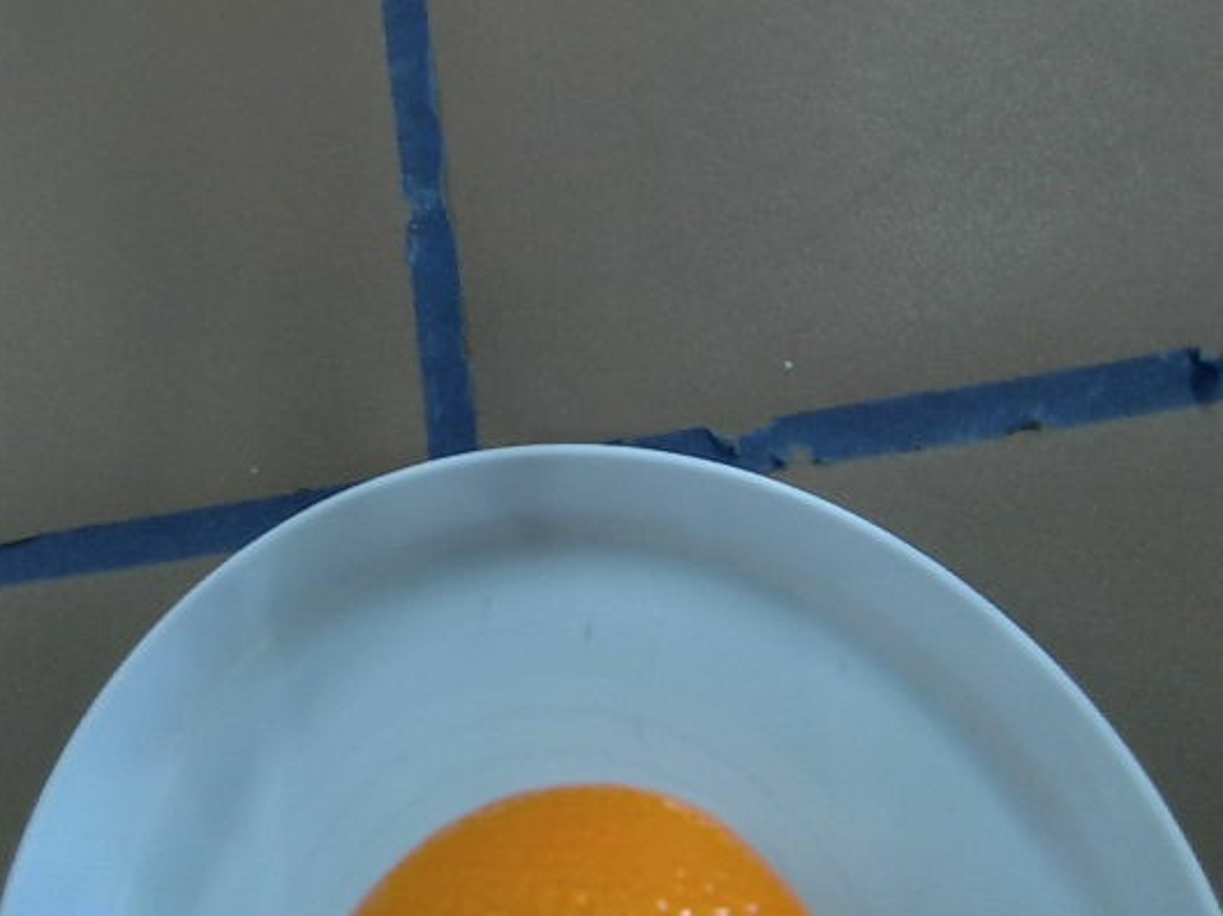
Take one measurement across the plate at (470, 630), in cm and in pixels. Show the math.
Real size ≈ 16.0 cm
Opposite edges: (82, 726), (1106, 726)
Apparent size = 1106 − 82 = 1024 px
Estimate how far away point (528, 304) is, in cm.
20.7
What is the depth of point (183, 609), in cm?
18.6
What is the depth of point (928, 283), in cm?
18.9
